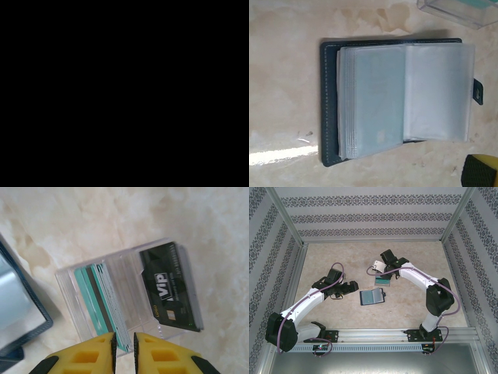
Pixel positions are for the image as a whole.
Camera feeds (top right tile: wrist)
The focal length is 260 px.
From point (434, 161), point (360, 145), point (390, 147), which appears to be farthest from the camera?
point (434, 161)

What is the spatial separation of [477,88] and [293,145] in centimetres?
18.5

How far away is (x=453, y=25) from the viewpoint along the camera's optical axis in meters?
0.291

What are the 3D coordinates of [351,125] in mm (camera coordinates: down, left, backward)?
(26, 19, -217)

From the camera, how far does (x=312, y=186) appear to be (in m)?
0.218

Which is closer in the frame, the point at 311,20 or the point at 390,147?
the point at 311,20

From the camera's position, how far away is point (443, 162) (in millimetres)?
328

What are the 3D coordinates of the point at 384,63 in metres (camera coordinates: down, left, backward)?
(-0.026, -0.009, -0.225)

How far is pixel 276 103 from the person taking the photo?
0.183 meters

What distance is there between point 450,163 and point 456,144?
0.080ft

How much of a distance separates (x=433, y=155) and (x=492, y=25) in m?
0.177

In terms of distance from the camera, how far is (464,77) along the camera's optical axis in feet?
0.828

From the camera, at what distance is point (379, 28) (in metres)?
0.228

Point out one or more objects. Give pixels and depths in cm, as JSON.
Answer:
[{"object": "box", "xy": [447, 10], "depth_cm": 27.8}]

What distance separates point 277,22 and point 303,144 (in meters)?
0.097

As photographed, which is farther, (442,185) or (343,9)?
(442,185)

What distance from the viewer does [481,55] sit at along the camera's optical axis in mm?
336

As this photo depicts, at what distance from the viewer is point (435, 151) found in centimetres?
31.4
